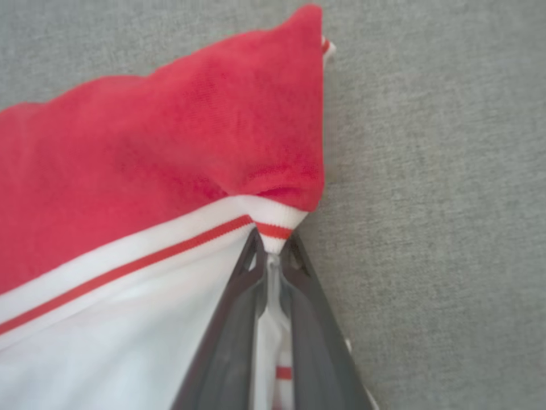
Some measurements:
Let me check the distance from point x=41, y=347 to point x=90, y=190.
A) 1.3 inches
B) 2.6 inches
B) 2.6 inches
Point x=19, y=316 is how far from the camera?
A) 9.7 inches
B) 4.3 inches
C) 6.5 inches
B) 4.3 inches
Give the 3D distance separating point x=223, y=18 and point x=281, y=159.
A) 4.5 inches
B) 8.0 inches
C) 1.4 inches
D) 2.5 inches
D) 2.5 inches
